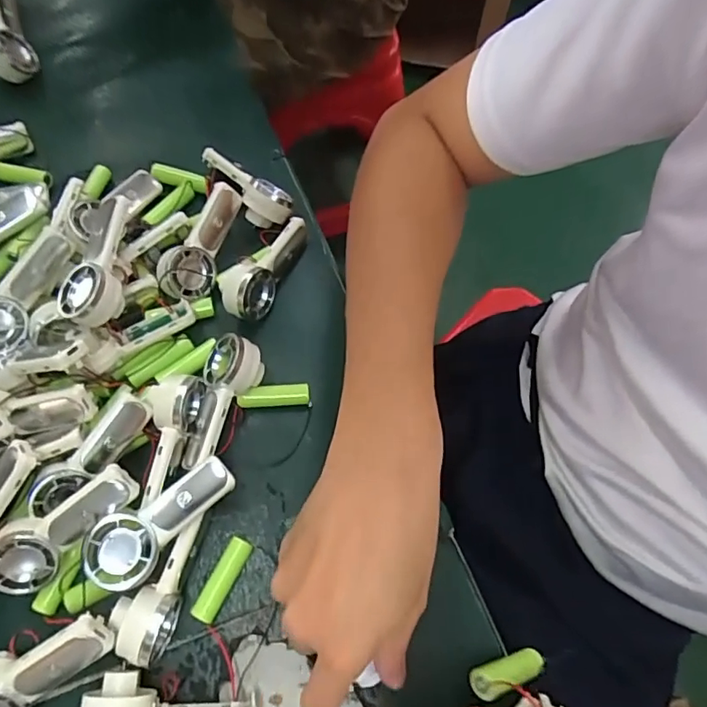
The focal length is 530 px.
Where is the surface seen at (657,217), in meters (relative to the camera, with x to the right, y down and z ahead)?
(0.156, -0.070, 0.293)

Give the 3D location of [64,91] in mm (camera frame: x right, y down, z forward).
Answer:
(-269, -241, 469)

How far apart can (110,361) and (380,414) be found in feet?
0.62

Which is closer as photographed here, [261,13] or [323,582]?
[323,582]

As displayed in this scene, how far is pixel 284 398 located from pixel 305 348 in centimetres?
5.7

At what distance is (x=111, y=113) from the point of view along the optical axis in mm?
460

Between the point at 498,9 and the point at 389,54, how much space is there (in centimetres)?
55.7

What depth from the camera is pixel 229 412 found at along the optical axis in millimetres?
355

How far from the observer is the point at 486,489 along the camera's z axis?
0.44m

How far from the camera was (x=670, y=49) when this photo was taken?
23.9 cm

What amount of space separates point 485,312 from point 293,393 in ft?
1.47

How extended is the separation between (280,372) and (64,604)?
19.7cm

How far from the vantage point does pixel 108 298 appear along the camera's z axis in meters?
0.34

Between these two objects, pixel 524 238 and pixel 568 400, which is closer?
pixel 568 400

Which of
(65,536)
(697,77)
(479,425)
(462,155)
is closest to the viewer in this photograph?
(697,77)

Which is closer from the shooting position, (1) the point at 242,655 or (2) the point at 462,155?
(1) the point at 242,655

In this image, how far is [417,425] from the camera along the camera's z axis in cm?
27.2

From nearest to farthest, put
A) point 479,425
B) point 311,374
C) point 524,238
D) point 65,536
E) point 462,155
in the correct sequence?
point 65,536
point 462,155
point 311,374
point 479,425
point 524,238

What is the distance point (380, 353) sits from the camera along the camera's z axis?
305mm

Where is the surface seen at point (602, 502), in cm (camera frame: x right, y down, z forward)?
(17.3, 10.6, 39.5)

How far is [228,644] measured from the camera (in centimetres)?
30.9

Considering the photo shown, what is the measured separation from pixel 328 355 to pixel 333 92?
58.4 centimetres

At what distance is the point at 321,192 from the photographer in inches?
52.37
